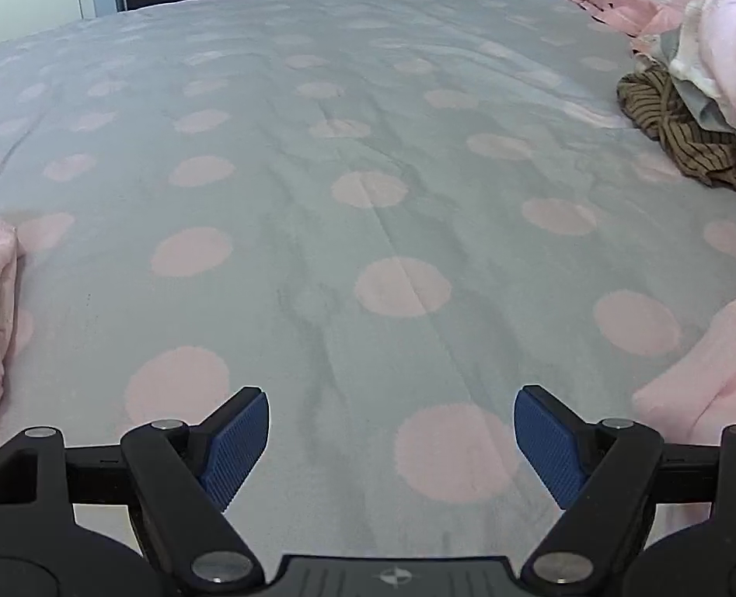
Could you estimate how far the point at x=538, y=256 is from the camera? The camera is 0.465 meters from the point at x=538, y=256.
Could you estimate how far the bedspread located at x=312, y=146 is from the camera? The camera is 0.629 meters from the bedspread located at x=312, y=146.
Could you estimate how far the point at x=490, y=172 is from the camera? The camera is 0.577 meters from the point at x=490, y=172.
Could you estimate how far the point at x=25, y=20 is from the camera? The camera is 2.014 meters from the point at x=25, y=20.
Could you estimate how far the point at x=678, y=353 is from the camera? The camera is 0.368 meters from the point at x=678, y=353.
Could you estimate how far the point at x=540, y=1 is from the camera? The camera is 1.232 meters from the point at x=540, y=1.
